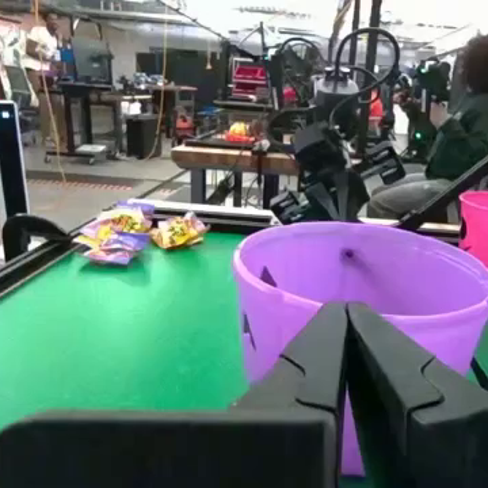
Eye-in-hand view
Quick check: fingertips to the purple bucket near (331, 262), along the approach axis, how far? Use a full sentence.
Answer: Along the tool axis, the purple bucket near (331, 262) sits beyond the tool tip by 26.0 centimeters.
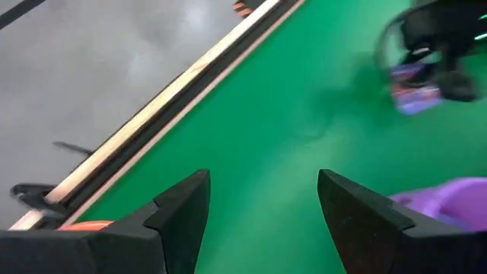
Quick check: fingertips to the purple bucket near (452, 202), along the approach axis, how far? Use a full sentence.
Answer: Along the tool axis, the purple bucket near (452, 202) sits beyond the tool tip by 19.2 centimeters.
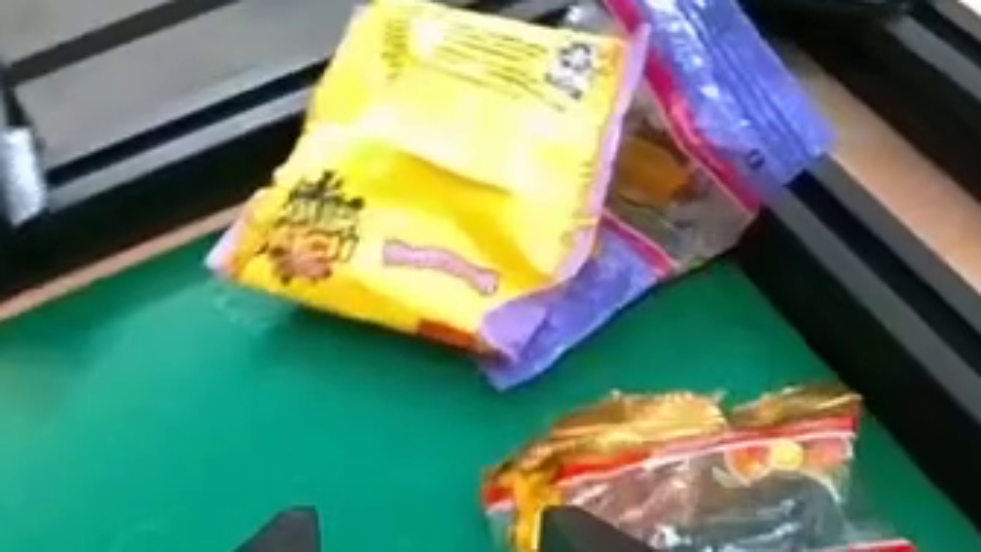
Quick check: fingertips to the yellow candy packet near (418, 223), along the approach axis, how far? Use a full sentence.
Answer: Along the tool axis, the yellow candy packet near (418, 223) sits beyond the tool tip by 9.5 centimeters.
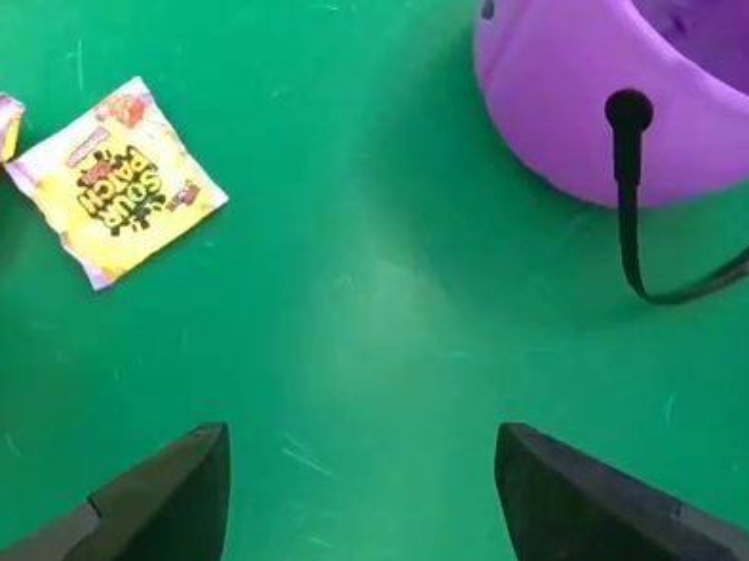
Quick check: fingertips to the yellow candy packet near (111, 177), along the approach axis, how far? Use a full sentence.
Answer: Along the tool axis, the yellow candy packet near (111, 177) sits beyond the tool tip by 21.0 centimeters.
